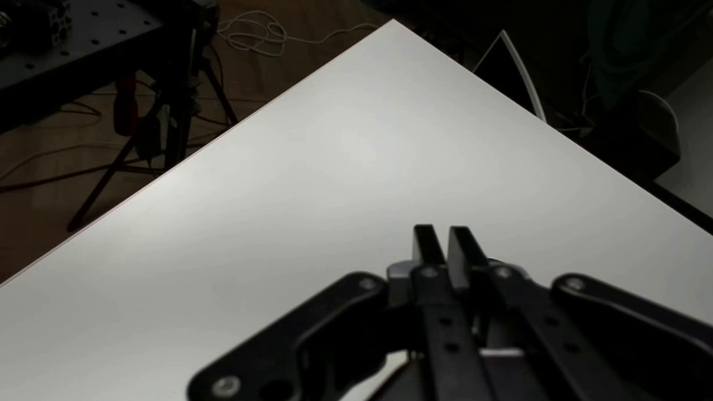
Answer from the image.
Which is closest to the camera between the surface at <290, 85> and the tripod at <181, 119>?
a) the tripod at <181, 119>
b) the surface at <290, 85>
Answer: a
How far does the camera sit from the surface at <328, 114>?
a) 174.9 centimetres
b) 95.8 centimetres
c) 319.2 centimetres
d) 52.5 centimetres
Answer: d
Would you say the surface at <153, 186> or the surface at <361, 33> is farther from the camera?
a) the surface at <153, 186>
b) the surface at <361, 33>
Answer: b
How much distance separates the camera from the surface at <215, 101>?
a) 283.1 centimetres
b) 151.3 centimetres
Answer: b
Where along the depth axis is the surface at <192, 355>, counting from the camera?
a) 15.6 centimetres
b) 8.1 centimetres
c) 30.0 centimetres
Answer: c
For this image, determine the depth of the surface at <621, 41>.
a) 110.9 centimetres
b) 392.8 centimetres
c) 58.9 centimetres
d) 208.7 centimetres
Answer: d
